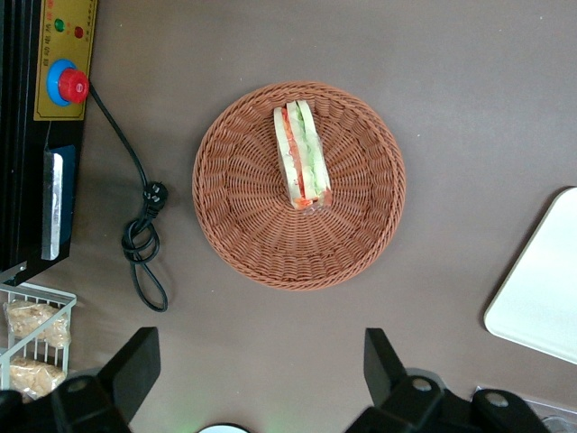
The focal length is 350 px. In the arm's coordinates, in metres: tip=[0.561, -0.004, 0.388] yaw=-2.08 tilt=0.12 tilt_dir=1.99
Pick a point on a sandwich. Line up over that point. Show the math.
Sandwich: pixel (303, 155)
Where the gripper would land: (295, 207)
Offset right in the picture ≈ 0.009 m
Offset up in the picture ≈ 0.060 m
Picture right, in the arm's axes = (cos(yaw), sin(yaw)) = (cos(-2.08), sin(-2.08)) = (-0.487, -0.873)
Picture up, in the arm's axes = (-sin(yaw), cos(yaw)) = (0.873, -0.487)
Move = offset right * picture right + offset up * picture up = 0.009 * (-0.487, -0.873) + 0.060 * (0.873, -0.487) = (0.048, -0.037) m
Goal = tip + move = (0.561, -0.004) + (0.048, -0.037) = (0.609, -0.041) m
Length of the move = sqrt(0.048^2 + (-0.037)^2) = 0.061 m
Already lined up (within 0.02 m)? 0.061 >= 0.02, so no
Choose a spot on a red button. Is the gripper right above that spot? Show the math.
Red button: pixel (74, 86)
Where the gripper would land: (295, 207)
Offset right in the picture ≈ -0.286 m
Offset up in the picture ≈ 0.146 m
Picture right, in the arm's axes = (cos(yaw), sin(yaw)) = (cos(-2.08), sin(-2.08)) = (-0.487, -0.873)
Picture up, in the arm's axes = (-sin(yaw), cos(yaw)) = (0.873, -0.487)
Move = offset right * picture right + offset up * picture up = -0.286 * (-0.487, -0.873) + 0.146 * (0.873, -0.487) = (0.267, 0.179) m
Goal = tip + move = (0.561, -0.004) + (0.267, 0.179) = (0.828, 0.175) m
Length of the move = sqrt(0.267^2 + 0.179^2) = 0.321 m
Lined up (within 0.02 m)? 0.321 >= 0.02, so no
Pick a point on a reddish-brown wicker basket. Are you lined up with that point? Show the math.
Reddish-brown wicker basket: pixel (243, 234)
Where the gripper would land: (295, 207)
Offset right in the picture ≈ -0.085 m
Offset up in the picture ≈ -0.067 m
Picture right, in the arm's axes = (cos(yaw), sin(yaw)) = (cos(-2.08), sin(-2.08)) = (-0.487, -0.873)
Picture up, in the arm's axes = (-sin(yaw), cos(yaw)) = (0.873, -0.487)
Move = offset right * picture right + offset up * picture up = -0.085 * (-0.487, -0.873) + (-0.067) * (0.873, -0.487) = (-0.017, 0.107) m
Goal = tip + move = (0.561, -0.004) + (-0.017, 0.107) = (0.544, 0.103) m
Length of the move = sqrt((-0.017)^2 + 0.107^2) = 0.108 m
Lined up (within 0.02 m)? 0.108 >= 0.02, so no
